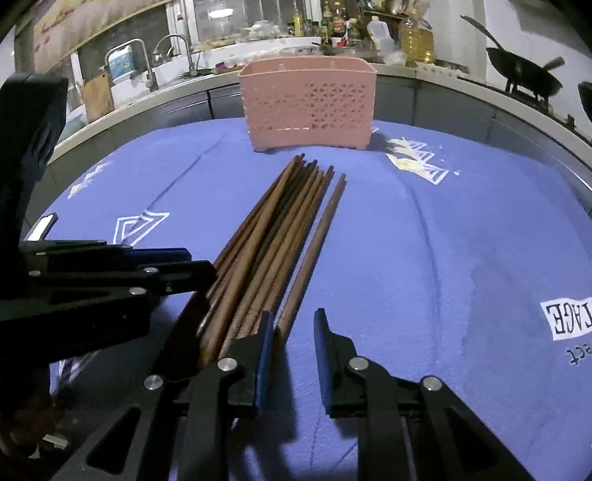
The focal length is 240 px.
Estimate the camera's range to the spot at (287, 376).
About 109 mm.
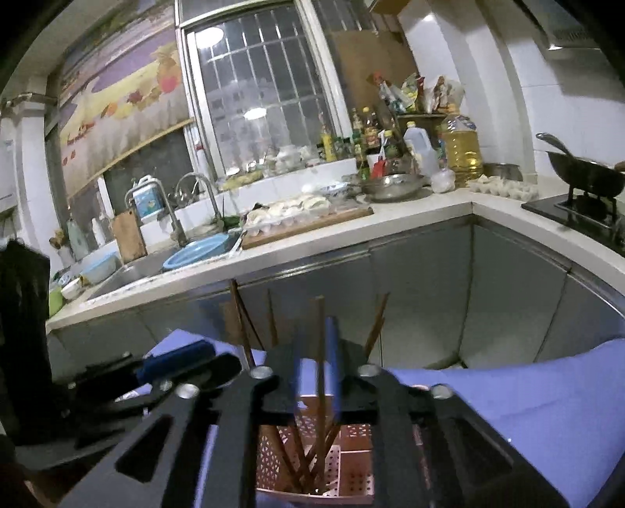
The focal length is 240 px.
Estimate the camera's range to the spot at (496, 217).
About 521 mm.
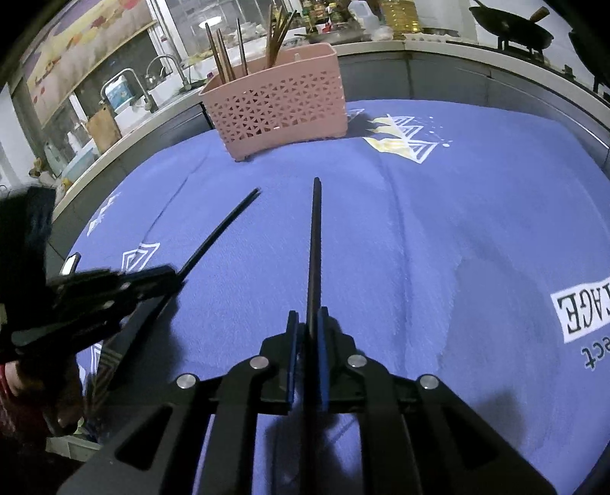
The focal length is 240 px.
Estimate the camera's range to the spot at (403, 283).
About 127 mm.
